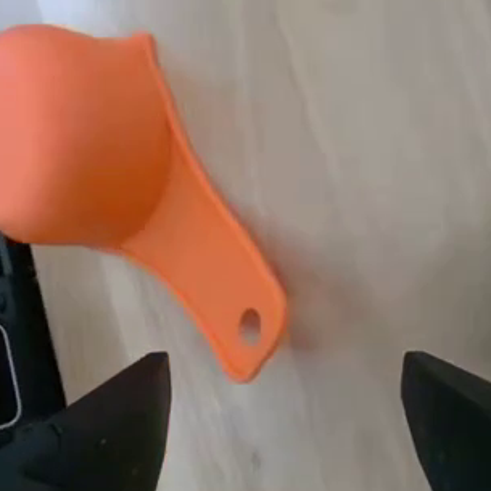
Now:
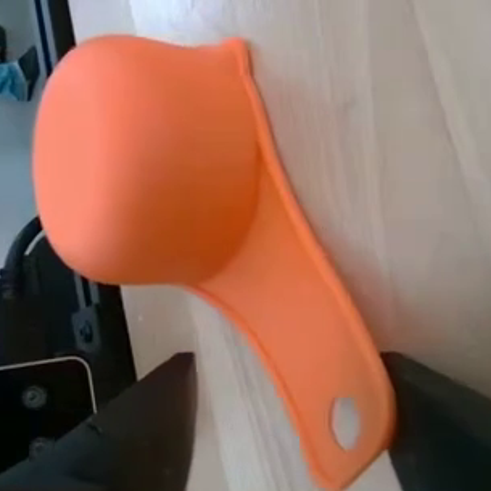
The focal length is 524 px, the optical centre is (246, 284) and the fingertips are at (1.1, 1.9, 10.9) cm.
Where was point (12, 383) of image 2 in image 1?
out of view
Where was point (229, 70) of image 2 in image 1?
[140, 60]
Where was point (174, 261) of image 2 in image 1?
[100, 223]
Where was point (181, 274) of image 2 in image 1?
[104, 235]
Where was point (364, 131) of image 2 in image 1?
[248, 115]
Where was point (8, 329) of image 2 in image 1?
out of view
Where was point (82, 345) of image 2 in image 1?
out of view
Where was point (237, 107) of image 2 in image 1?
[148, 92]
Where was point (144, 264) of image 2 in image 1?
[72, 227]
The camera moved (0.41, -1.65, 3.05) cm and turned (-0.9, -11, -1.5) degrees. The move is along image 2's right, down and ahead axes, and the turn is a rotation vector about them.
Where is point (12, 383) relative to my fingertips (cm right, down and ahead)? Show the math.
Same point in image 1: out of view, so can't triangulate
Estimated depth ≈ 17.8 cm
Right of the camera = (x - centre x) * depth / focal length = (12 - 246) * 17.8 / 524 = -7.9 cm
Down from the camera = (y - centre y) * depth / focal length = (383 - 284) * 17.8 / 524 = 3.4 cm
Offset = (right, down, depth) - fingertips = (-7.9, 3.4, 17.8) - (1.1, 1.9, 10.9) = (-9.0, 1.5, 6.9) cm
Would the fingertips close on that exact spot? no
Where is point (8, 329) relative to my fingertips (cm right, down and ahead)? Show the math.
Same point in image 1: out of view, so can't triangulate
Estimated depth ≈ 19.3 cm
Right of the camera = (x - centre x) * depth / focal length = (8 - 246) * 19.3 / 524 = -8.8 cm
Down from the camera = (y - centre y) * depth / focal length = (329 - 284) * 19.3 / 524 = 1.7 cm
Offset = (right, down, depth) - fingertips = (-8.8, 1.7, 19.3) - (1.1, 1.9, 10.9) = (-9.9, -0.2, 8.4) cm
Would the fingertips close on that exact spot? no
